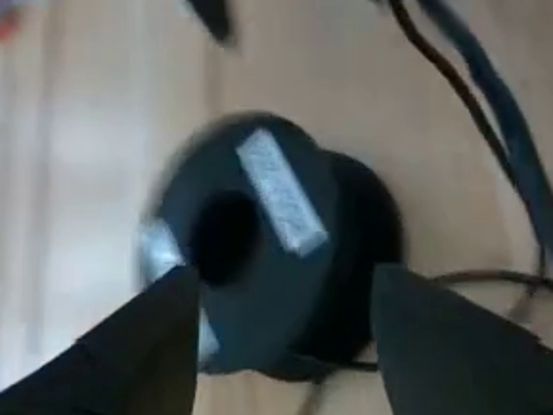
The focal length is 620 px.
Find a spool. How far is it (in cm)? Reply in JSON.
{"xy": [272, 217], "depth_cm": 15.1}
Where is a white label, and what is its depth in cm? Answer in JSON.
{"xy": [272, 178], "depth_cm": 15.5}
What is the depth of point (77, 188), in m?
0.28
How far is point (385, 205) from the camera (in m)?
0.17
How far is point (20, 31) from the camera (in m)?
0.37
